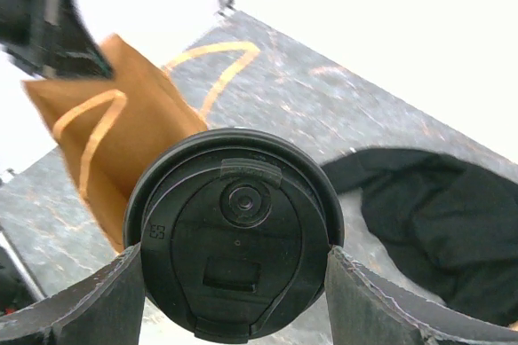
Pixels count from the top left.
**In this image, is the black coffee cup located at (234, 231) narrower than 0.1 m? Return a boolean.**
True

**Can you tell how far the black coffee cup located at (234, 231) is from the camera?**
About 0.141 m

